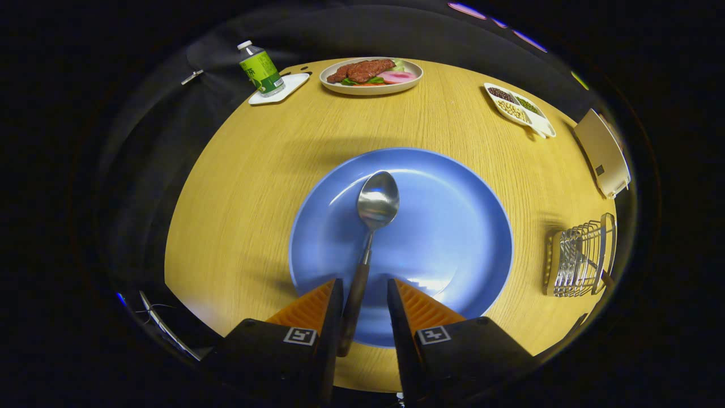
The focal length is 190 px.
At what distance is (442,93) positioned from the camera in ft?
0.810

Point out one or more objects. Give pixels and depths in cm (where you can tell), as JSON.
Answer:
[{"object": "wire cutlery holder", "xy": [580, 258]}, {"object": "green bottle", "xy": [261, 69]}, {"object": "blue plate", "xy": [453, 238], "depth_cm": 15.8}, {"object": "round wooden table", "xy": [238, 186], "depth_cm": 20.7}, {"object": "metal spoon", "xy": [375, 209], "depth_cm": 17.0}]

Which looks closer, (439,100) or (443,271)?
(443,271)

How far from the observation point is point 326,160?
20.8cm

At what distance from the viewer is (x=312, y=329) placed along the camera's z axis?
0.067 m

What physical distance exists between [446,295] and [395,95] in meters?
0.328

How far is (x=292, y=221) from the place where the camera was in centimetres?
18.2

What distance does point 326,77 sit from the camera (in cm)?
26.2

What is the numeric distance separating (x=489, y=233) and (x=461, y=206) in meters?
0.043

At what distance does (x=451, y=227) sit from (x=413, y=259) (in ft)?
0.164

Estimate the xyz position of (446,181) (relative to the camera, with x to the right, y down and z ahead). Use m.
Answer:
(0.081, -0.035, 0.176)

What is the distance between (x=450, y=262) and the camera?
15.0 cm

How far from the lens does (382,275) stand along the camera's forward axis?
15.3 cm

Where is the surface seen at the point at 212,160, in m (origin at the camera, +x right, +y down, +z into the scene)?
(-0.286, -0.109, 0.241)

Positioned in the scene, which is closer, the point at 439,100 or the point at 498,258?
the point at 498,258

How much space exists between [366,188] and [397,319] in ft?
0.431

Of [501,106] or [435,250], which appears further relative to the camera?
[501,106]

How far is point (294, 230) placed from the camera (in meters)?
0.153
